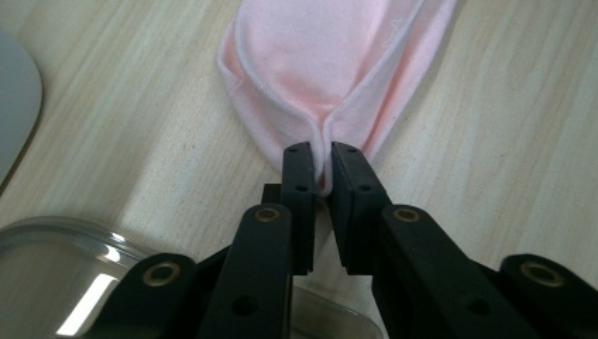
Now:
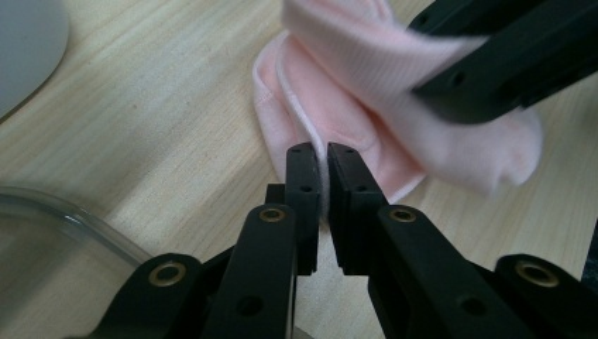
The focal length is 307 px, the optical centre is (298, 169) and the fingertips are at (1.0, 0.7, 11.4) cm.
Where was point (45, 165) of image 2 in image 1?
[57, 193]
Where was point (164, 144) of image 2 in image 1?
[145, 147]
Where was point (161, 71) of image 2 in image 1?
[126, 81]
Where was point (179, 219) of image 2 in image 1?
[174, 211]
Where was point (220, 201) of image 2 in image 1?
[207, 186]
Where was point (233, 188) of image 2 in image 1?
[215, 171]
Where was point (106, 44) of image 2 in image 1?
[75, 73]
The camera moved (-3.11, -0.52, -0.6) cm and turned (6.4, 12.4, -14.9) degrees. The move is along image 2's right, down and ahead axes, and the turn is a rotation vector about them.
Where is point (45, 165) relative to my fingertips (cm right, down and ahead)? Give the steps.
Match in image 1: (57, 193)
Lens distortion: small
Corrected for the turn = (57, 193) rotated by (-6.4, -12.4, 14.9) degrees = (-78, 149)
Disparity in x = -78 − 45 = -123 px
Pixels from centre = -78 − 298 = -376 px
Depth = (focal length × move right − pixels from centre × move ahead) / disparity = (307 × (-3.11) − (-376) × (-0.6)) / (-123) = (-954.77 − 225.6) / (-123) = -1180.37 / (-123) = 9.6 cm
Right of the camera = (x − centre x) × depth / focal length = (45 − 298) × 9.6 / 307 = -7.9 cm
Down from the camera = (y − centre y) × depth / focal length = (165 − 169) × 9.6 / 307 = -0.1 cm
From the fingertips = (right, down, depth) − fingertips = (-7.9, -0.1, 9.6) − (1.0, 0.7, 11.4) = (-8.9, -0.8, -1.8) cm
Between the fingers? no
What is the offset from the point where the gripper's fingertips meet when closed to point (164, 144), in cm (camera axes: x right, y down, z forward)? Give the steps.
Match in image 1: (145, 147)
Lens distortion: small
Corrected for the turn = (145, 147) rotated by (-6.4, -12.4, 14.9) degrees = (62, 127)
Disparity in x = 62 − 164 = -102 px
Pixels from centre = 62 − 298 = -236 px
Depth = (focal length × move right − pixels from centre × move ahead) / disparity = (307 × (-3.11) − (-236) × (-0.6)) / (-102) = (-954.77 − 141.6) / (-102) = -1096.37 / (-102) = 10.7 cm
Right of the camera = (x − centre x) × depth / focal length = (164 − 298) × 10.7 / 307 = -4.7 cm
Down from the camera = (y − centre y) × depth / focal length = (144 − 169) × 10.7 / 307 = -0.9 cm
From the fingertips = (right, down, depth) − fingertips = (-4.7, -0.9, 10.7) − (1.0, 0.7, 11.4) = (-5.7, -1.6, -0.7) cm
Between the fingers? no
